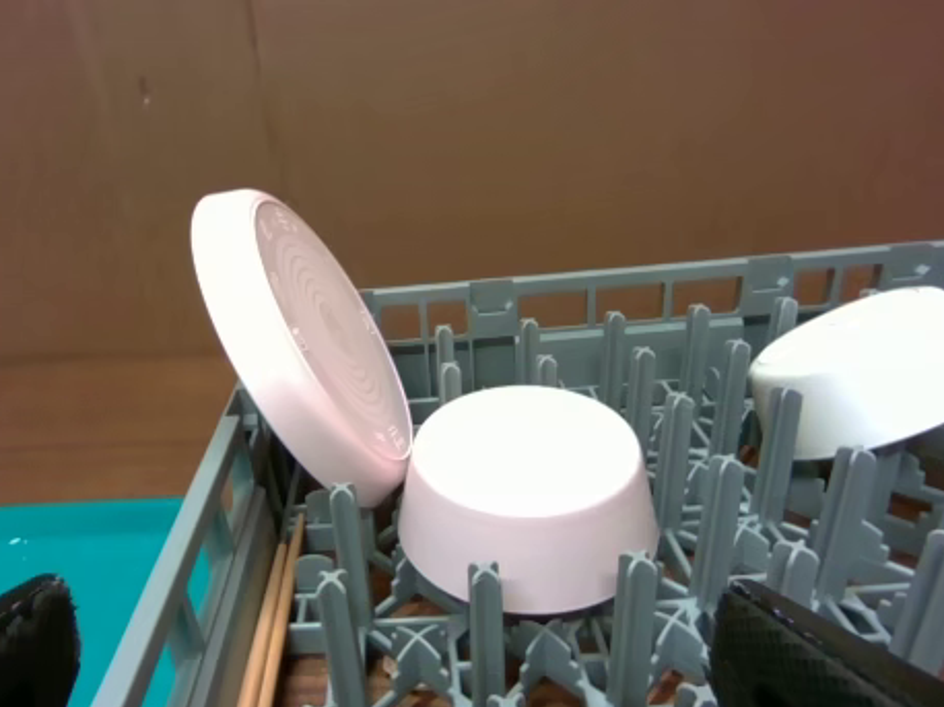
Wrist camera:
Q: In the direction the gripper is pointing, how far off is the dish rack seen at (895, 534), in m? Answer in JSON.
A: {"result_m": 0.20}
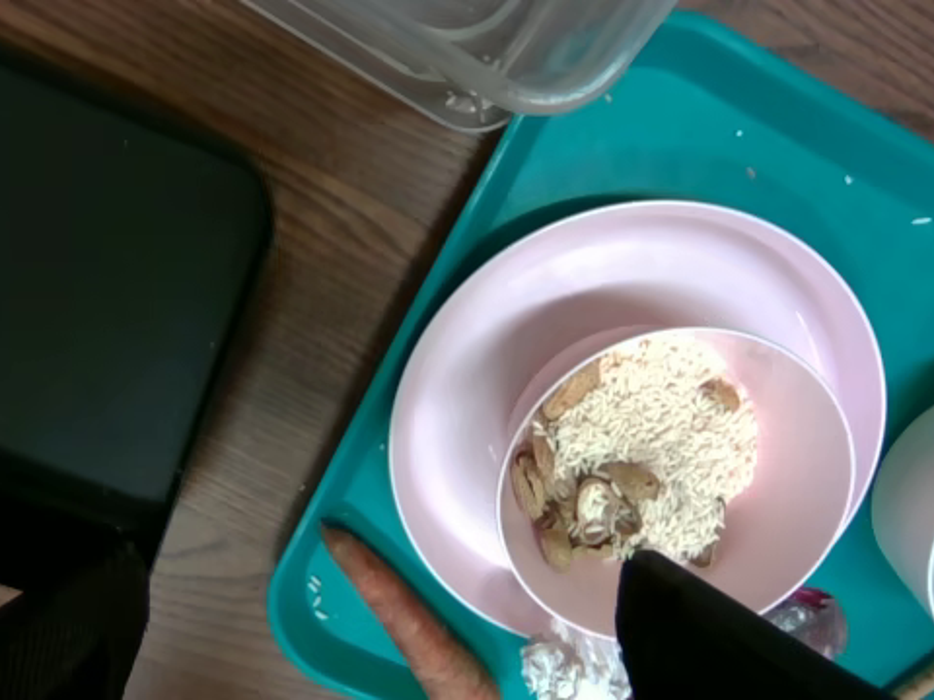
Q: In the direction the gripper is pointing, how far off is the round pinkish plate seen at (645, 263), in m? Answer in JSON.
A: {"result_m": 0.15}
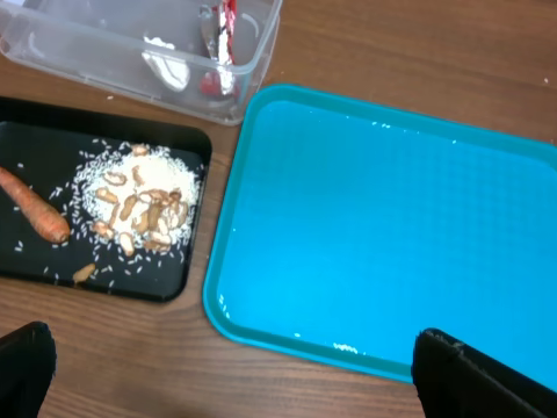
Q: In the direction the gripper is pointing, how far off is the small orange carrot seen at (42, 215), in m? Answer in JSON.
A: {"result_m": 0.27}
